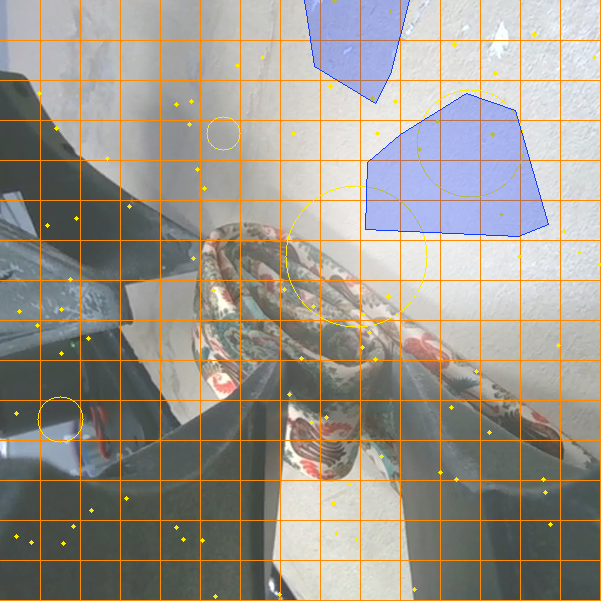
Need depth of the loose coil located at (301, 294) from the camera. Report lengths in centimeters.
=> Approximately 17.4 cm.
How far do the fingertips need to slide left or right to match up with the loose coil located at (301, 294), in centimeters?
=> Left 1.3 cm.
